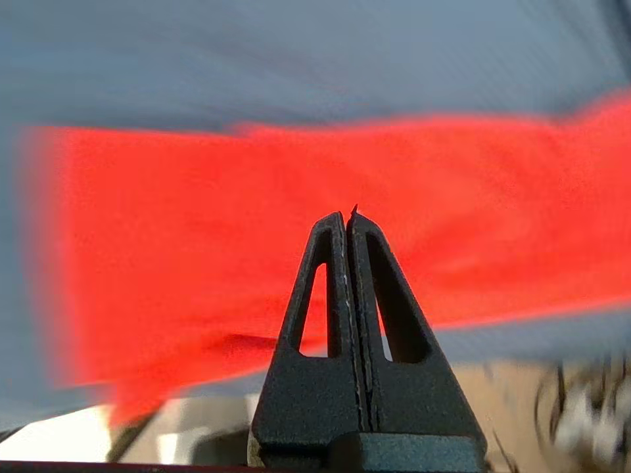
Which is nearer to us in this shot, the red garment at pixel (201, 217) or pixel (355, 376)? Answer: pixel (355, 376)
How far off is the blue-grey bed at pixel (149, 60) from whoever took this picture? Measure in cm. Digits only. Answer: 19.9
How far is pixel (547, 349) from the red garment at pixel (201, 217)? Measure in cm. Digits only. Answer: 29.7
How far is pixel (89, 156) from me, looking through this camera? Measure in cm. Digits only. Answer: 19.1
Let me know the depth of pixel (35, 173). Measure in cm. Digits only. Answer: 18.3
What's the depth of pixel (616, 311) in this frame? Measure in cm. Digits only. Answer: 35.1
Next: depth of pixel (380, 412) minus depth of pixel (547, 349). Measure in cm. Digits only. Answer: -27.4
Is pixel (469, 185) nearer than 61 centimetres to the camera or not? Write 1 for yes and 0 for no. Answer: 1
